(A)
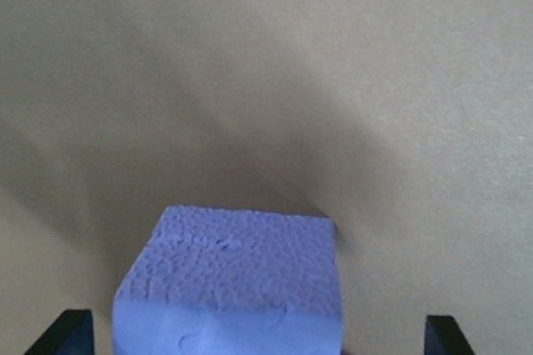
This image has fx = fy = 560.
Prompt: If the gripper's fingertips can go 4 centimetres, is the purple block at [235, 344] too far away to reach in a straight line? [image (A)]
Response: no

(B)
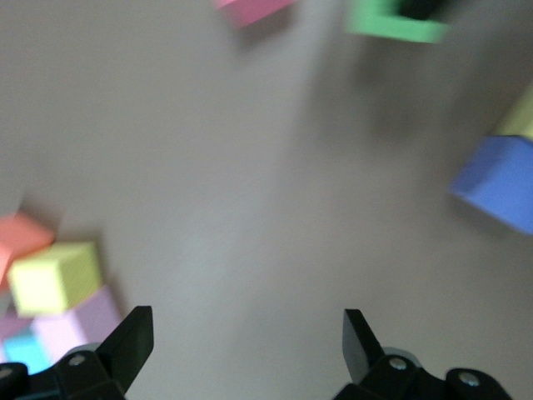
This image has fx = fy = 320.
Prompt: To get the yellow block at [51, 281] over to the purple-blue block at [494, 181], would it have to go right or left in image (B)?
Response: right

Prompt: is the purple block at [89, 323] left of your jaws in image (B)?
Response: yes

